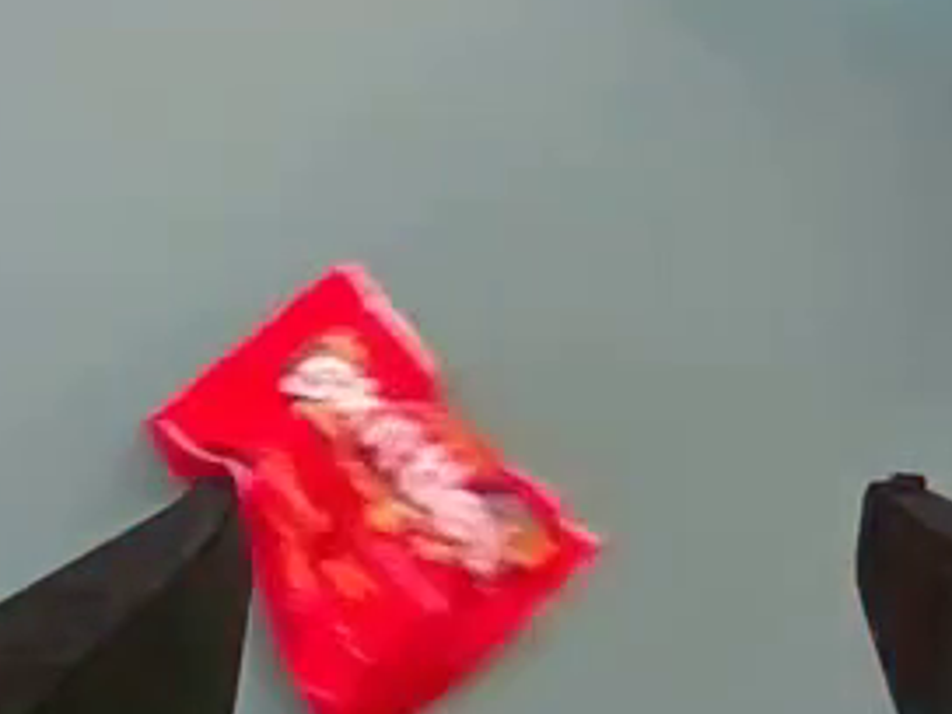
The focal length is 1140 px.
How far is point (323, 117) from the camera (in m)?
0.293
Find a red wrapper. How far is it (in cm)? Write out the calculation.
Pixel: (421, 547)
Endpoints: (225, 359), (479, 662)
Apparent size = √((479 - 225)² + (662 - 359)²) = 395 px
Real size ≈ 7.9 cm
Depth = focal length × real size / apparent size = 1140 × 7.9 / 395 = 22.8 cm
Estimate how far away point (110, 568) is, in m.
0.085
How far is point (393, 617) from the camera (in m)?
0.215
